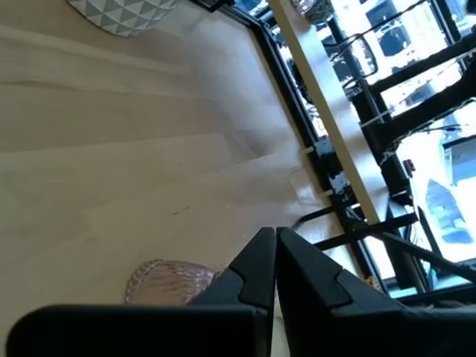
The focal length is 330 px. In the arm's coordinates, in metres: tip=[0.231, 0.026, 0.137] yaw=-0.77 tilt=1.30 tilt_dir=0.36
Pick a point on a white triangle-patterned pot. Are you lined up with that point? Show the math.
White triangle-patterned pot: pixel (125, 16)
Where the gripper would land if lowered vertically: (27, 321)
Offset right in the picture ~ -0.041 m (measured in the arm's xy plane; from this camera angle, the point appears right of the landing spot)
Offset up in the picture ~ 0.257 m
Picture right, in the arm's axes = (cos(yaw), sin(yaw)) = (cos(-0.77), sin(-0.77)) = (0.718, -0.696)
Picture up, in the arm's axes = (-sin(yaw), cos(yaw)) = (0.696, 0.718)
Move = offset right * picture right + offset up * picture up = -0.041 * (0.718, -0.696) + 0.257 * (0.696, 0.718) = (0.149, 0.213) m
New position = tip + move = (0.231, 0.026) + (0.149, 0.213) = (0.380, 0.239) m
Length of the move = sqrt(0.149**2 + 0.213**2) = 0.260 m
Lined up (within 0.02 m)? 0.260 >= 0.02, so no
